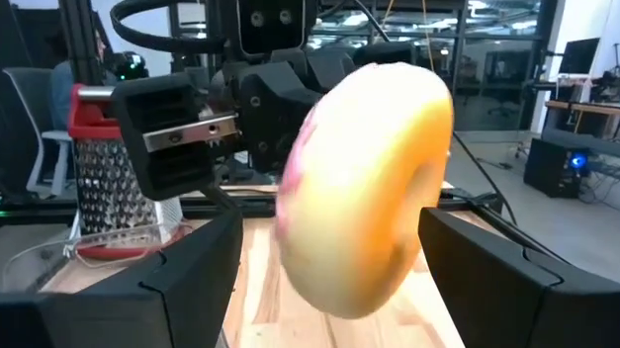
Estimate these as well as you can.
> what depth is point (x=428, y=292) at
about 43.0 cm
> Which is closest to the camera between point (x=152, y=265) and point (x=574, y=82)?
point (x=152, y=265)
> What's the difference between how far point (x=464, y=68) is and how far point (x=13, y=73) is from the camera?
about 314.5 cm
